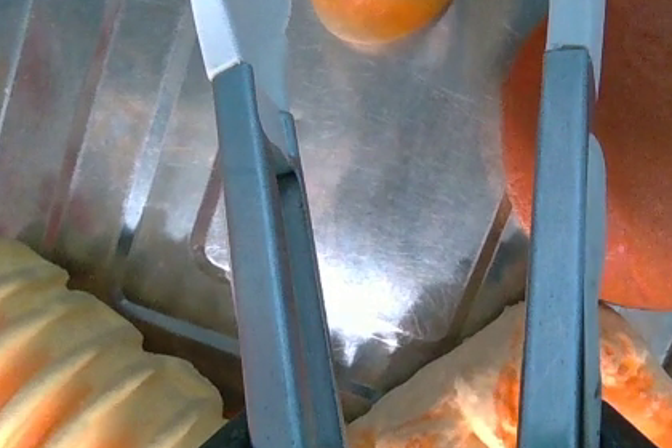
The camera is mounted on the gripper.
Question: Is the ridged long loaf closer to the image's left edge than to its right edge?
Answer: yes

Question: Starting from the middle of the photo, should the arm slide left or right to touch the ridged long loaf?
Answer: left

